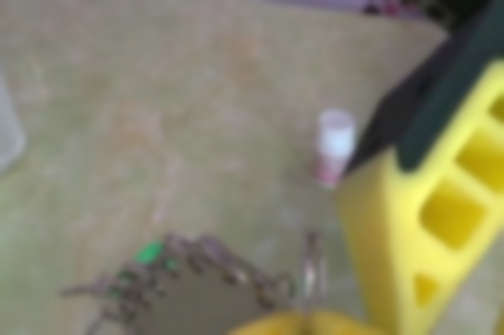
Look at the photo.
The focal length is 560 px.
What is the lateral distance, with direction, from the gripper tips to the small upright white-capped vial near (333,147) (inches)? I'd say 0.7 in right.
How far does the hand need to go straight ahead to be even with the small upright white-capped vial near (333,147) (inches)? Something like 10.6 in.
